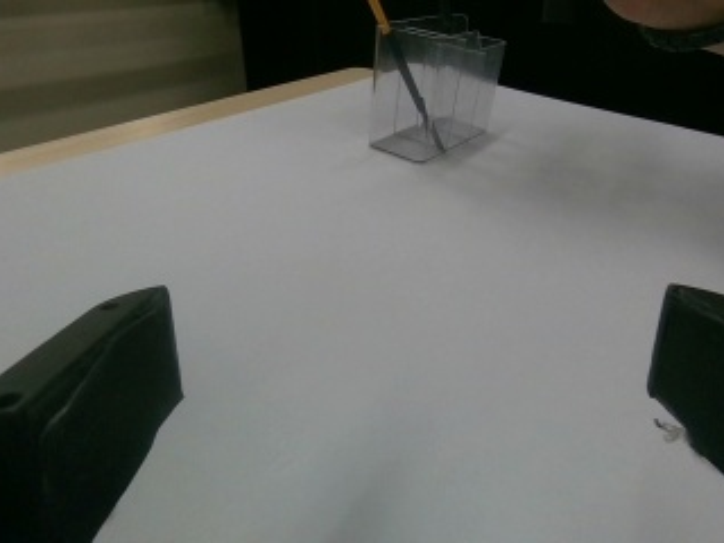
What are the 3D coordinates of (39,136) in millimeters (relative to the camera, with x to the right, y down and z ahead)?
(-920, -384, 1396)

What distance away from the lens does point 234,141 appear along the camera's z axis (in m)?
0.43

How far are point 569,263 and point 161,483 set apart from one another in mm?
253

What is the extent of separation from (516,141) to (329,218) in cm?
24.6

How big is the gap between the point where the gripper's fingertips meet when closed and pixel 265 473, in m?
0.10

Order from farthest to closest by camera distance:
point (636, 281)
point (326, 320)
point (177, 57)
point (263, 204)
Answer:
1. point (177, 57)
2. point (263, 204)
3. point (636, 281)
4. point (326, 320)

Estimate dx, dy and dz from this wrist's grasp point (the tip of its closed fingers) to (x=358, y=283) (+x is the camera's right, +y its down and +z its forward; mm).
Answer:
(-12, -1, 162)

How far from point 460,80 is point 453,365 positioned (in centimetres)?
27.1

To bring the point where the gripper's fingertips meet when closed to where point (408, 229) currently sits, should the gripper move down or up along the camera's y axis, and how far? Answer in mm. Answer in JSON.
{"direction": "up", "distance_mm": 35}

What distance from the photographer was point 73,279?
26.0cm

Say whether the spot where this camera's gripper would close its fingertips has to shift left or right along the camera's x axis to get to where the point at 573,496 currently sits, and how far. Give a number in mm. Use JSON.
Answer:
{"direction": "right", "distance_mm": 67}

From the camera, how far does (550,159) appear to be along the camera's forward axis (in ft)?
1.46

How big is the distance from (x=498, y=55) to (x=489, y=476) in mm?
381

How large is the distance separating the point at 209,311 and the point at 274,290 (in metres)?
0.04

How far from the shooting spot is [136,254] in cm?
28.3

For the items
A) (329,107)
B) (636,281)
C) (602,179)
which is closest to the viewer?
(636,281)

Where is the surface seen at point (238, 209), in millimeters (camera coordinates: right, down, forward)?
(-84, -42, 334)

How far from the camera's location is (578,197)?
385 mm

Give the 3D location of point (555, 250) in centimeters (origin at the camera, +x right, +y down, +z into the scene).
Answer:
(12.6, -1.4, 31.8)

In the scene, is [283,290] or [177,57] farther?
[177,57]

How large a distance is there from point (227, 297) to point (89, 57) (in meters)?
1.51

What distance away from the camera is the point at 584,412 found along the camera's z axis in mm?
210

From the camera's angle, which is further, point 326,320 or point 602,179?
point 602,179

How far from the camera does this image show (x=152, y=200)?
0.34m

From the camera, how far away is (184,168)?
381 mm

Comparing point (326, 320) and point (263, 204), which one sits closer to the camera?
point (326, 320)

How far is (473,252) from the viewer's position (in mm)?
310
